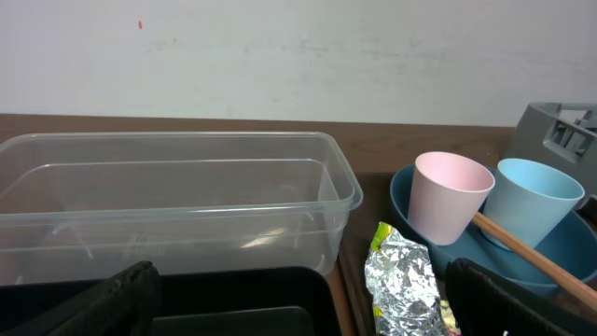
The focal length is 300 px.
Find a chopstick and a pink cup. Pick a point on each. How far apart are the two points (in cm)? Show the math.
Chopstick: at (573, 285), depth ~ 23.1 cm
Pink cup: at (440, 208), depth ~ 29.6 cm
Offset across the image ~ 8.8 cm
Depth offset = 29.6 - 23.1 = 6.5 cm
Distance = sqrt(offset across the image**2 + depth offset**2) = sqrt(8.8**2 + 6.5**2) = 10.9 cm
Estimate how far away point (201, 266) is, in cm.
25.8
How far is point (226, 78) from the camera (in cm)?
56.1
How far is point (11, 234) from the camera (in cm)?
20.5
